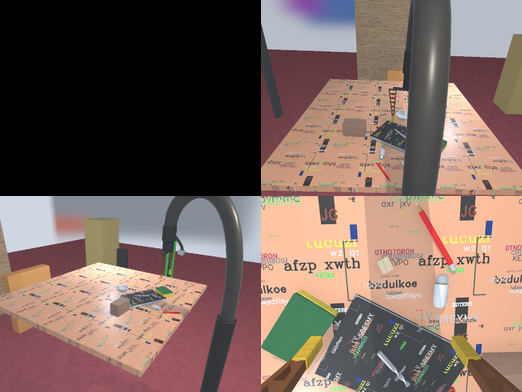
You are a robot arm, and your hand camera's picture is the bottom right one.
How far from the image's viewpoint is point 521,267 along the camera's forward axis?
0.293m

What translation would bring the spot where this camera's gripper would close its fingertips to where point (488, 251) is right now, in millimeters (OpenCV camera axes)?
(153, -99, 150)

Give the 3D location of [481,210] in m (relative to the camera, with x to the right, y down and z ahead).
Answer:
(0.133, -0.122, 0.270)

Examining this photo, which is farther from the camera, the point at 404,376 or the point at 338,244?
the point at 404,376

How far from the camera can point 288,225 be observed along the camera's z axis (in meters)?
0.261

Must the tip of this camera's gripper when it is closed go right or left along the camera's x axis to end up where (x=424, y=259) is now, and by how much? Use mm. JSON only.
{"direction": "right", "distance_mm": 53}

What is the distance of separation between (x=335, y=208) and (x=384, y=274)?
116mm

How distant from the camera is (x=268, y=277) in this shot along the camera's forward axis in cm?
27.6

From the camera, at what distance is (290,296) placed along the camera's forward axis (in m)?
0.284

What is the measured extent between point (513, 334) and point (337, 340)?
299 mm

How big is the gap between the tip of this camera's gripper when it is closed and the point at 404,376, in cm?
20.6

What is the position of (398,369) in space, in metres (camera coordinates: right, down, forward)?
(0.011, 0.125, 0.307)

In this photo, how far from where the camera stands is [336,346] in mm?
291

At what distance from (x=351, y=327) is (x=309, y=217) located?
0.170 m

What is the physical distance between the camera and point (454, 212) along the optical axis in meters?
0.269

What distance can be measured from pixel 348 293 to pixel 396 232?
11.7 cm

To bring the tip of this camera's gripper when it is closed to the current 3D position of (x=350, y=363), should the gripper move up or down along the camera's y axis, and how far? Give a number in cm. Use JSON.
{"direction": "down", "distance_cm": 7.9}

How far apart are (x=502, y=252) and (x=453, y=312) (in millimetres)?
119

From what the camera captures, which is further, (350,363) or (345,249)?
(350,363)

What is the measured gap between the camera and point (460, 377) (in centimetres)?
33.5

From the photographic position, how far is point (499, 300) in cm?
30.4

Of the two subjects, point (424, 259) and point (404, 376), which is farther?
point (404, 376)

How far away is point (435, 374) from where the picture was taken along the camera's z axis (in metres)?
0.313

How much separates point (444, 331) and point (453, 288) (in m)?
0.074

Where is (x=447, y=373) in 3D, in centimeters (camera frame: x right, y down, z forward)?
(9.6, 13.5, 31.4)
